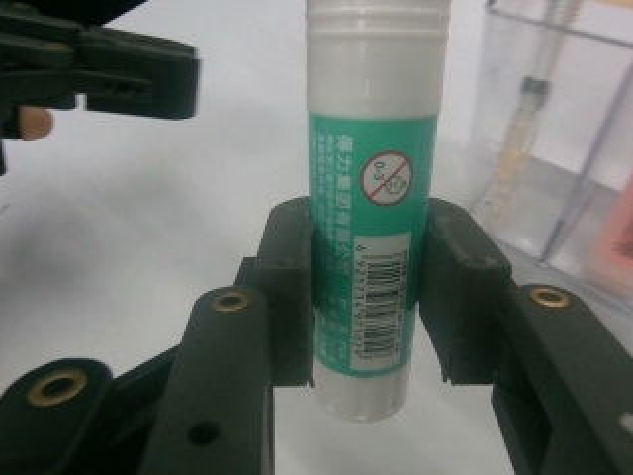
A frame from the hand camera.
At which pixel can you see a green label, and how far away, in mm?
(370, 187), 84 millimeters

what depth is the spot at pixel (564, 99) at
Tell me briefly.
About 122 millimeters from the camera.

